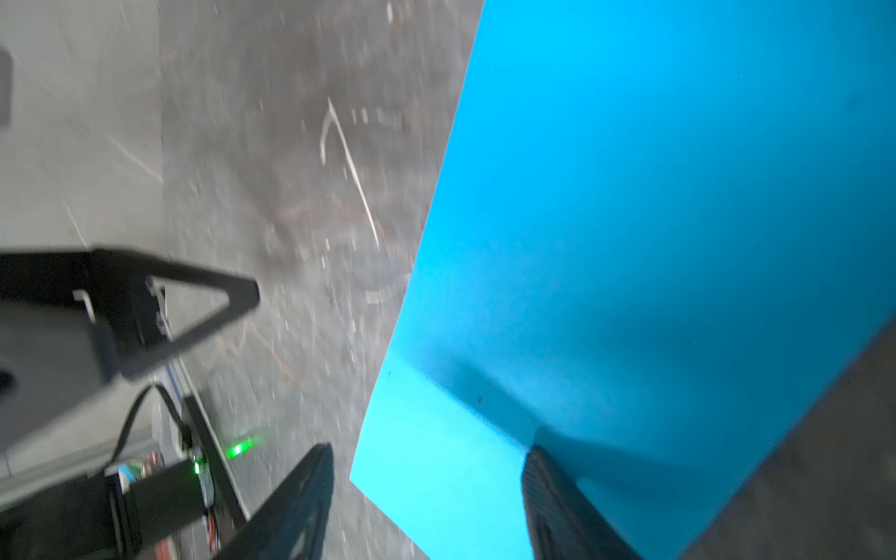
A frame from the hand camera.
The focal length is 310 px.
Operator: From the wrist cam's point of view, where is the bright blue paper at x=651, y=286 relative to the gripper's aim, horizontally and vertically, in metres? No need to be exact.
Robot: right by 0.05 metres, up by 0.05 metres
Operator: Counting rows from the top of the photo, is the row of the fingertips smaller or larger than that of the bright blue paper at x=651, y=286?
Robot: larger
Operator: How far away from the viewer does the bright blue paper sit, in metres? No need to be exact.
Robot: about 0.07 metres
